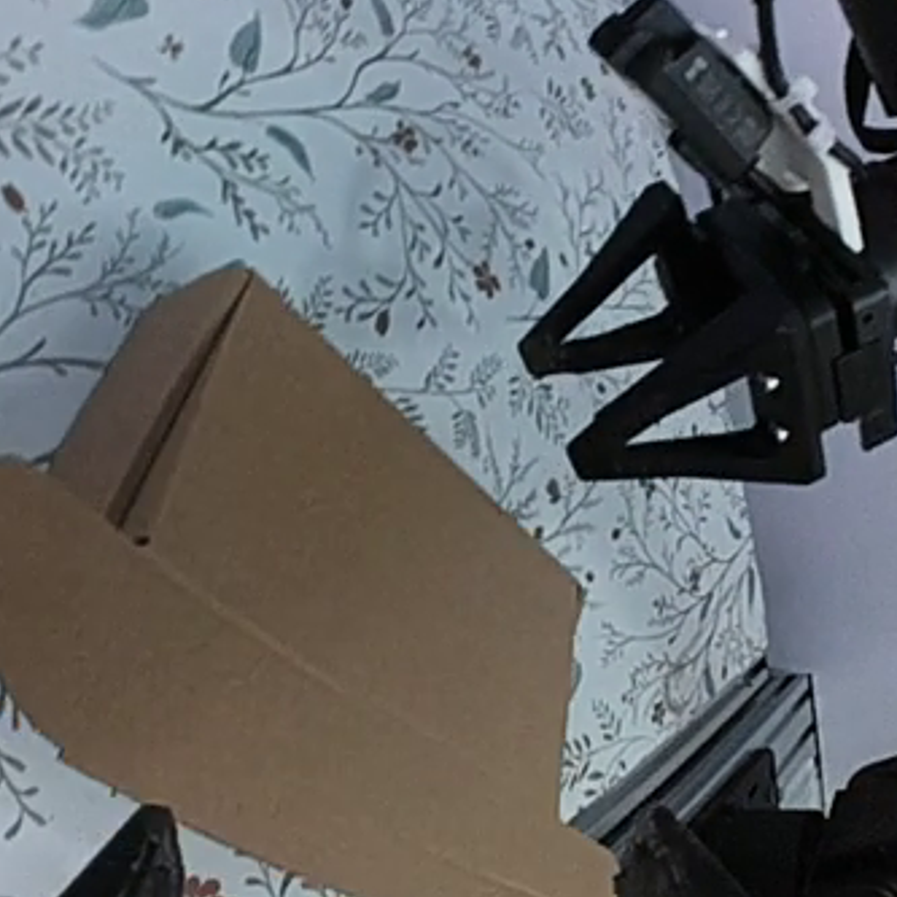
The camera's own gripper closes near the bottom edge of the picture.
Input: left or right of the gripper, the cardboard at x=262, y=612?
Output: left
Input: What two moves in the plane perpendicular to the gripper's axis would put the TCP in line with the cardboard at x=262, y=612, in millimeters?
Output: left by 32 millimeters / down by 46 millimeters
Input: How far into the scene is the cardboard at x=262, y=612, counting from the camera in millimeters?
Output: approximately 203 millimeters
